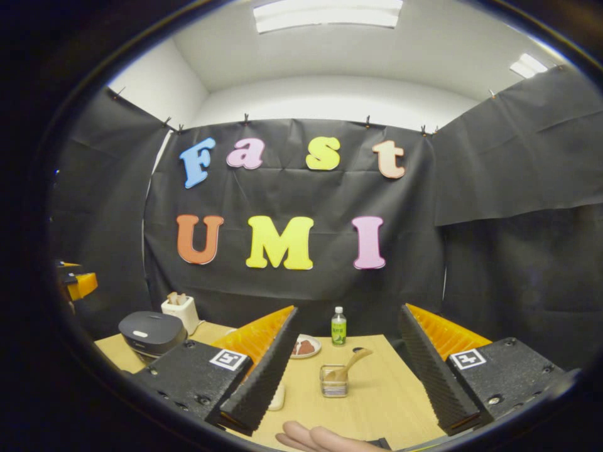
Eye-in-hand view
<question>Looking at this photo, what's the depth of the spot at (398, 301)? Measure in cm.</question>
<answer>91.8 cm</answer>
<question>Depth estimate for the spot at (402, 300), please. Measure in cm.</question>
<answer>91.3 cm</answer>
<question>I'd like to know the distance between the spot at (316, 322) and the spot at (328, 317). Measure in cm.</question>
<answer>7.3 cm</answer>
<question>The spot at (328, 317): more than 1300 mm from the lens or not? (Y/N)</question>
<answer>N</answer>
